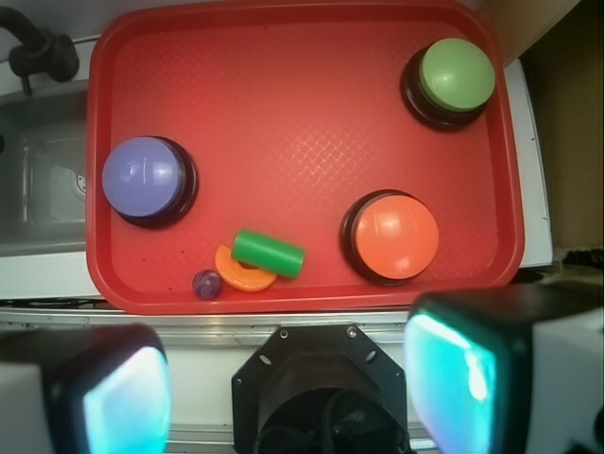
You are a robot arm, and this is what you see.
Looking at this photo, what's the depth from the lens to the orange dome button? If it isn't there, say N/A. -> Maybe 0.276 m.
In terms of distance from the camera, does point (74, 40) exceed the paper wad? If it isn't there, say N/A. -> N/A
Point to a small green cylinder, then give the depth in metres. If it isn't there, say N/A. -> (268, 253), 0.287 m
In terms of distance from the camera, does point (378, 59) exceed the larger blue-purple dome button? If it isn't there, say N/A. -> yes
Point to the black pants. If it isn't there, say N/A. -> N/A
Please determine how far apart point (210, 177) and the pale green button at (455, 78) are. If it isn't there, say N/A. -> It comes to 0.258 m.
